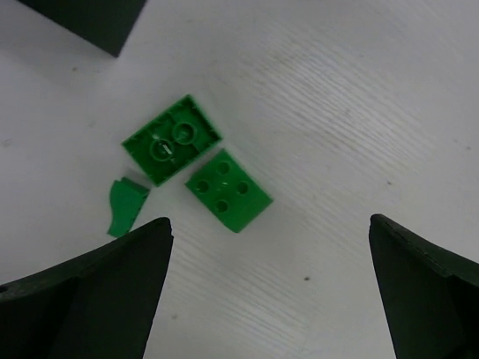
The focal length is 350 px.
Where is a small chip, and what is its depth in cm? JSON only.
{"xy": [126, 205], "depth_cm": 20.6}
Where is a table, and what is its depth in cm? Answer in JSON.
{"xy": [395, 71], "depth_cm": 23.0}
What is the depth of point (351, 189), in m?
0.237
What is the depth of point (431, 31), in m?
0.229
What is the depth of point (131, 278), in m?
0.109
